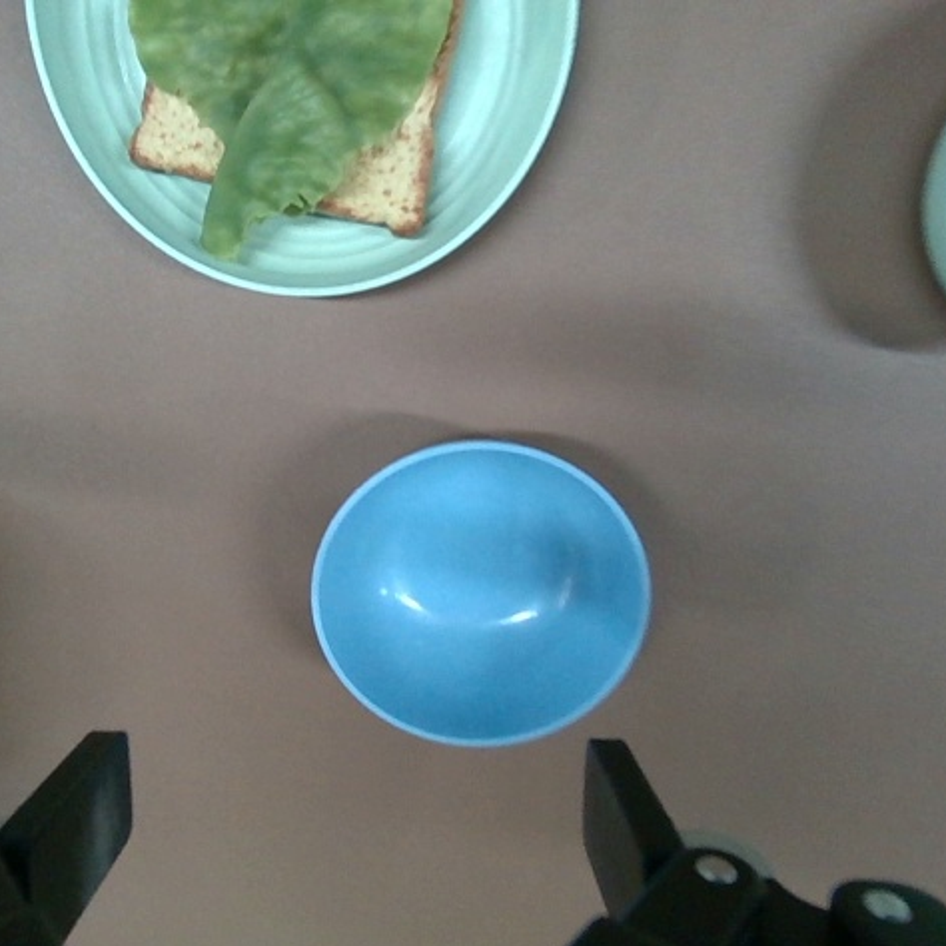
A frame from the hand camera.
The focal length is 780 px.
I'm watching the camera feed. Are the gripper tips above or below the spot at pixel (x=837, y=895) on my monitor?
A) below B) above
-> B)
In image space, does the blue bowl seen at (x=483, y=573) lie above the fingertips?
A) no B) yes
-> B)
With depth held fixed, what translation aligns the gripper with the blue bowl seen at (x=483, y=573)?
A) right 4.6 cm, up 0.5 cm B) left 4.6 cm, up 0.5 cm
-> A)
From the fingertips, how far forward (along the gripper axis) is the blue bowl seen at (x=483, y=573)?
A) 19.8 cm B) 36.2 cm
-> A)
